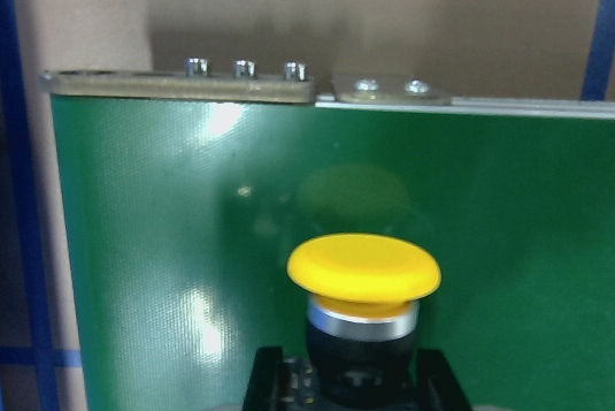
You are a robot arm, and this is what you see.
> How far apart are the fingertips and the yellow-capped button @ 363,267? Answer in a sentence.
From the end effector fingertips to the yellow-capped button @ 363,267 it is 43 millimeters.
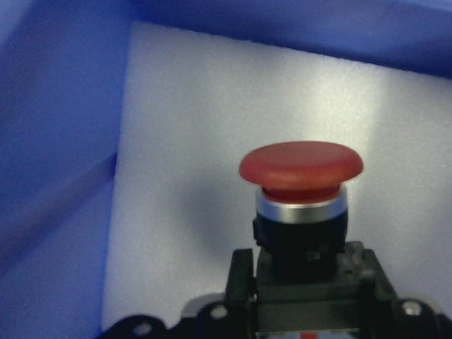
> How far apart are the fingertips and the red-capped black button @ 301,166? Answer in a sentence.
From the end effector fingertips to the red-capped black button @ 301,166 it is 54 millimeters.
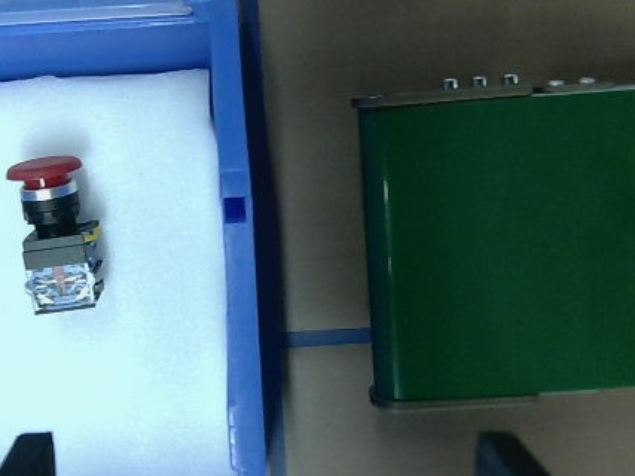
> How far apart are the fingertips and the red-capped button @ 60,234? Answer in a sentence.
From the end effector fingertips to the red-capped button @ 60,234 it is 217 millimeters.
